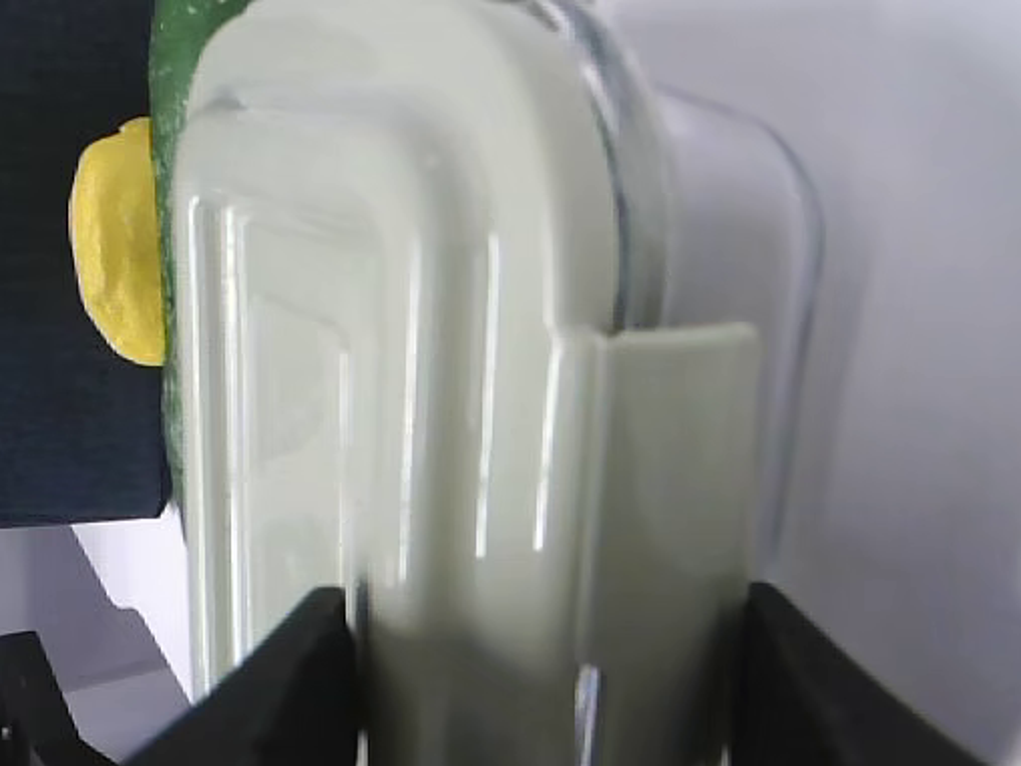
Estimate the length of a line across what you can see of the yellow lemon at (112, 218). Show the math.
True span ≈ 5.9 cm
Edge pixels: (106, 137), (123, 354)
Span in the image = sqrt((123 - 106)^2 + (354 - 137)^2) = 218 px
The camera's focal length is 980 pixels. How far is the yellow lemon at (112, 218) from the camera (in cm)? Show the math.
Distance from the camera = focal length * true span / span in the image = 980 * 5.9 / 218 = 26.5 cm
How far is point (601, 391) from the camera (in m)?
0.08
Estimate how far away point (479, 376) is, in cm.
8.7
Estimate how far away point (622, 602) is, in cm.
8.8
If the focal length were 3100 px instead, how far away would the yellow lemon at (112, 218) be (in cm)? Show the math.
Distance from the camera = focal length * true span / span in the image = 3100 * 5.9 / 218 = 83.9 cm
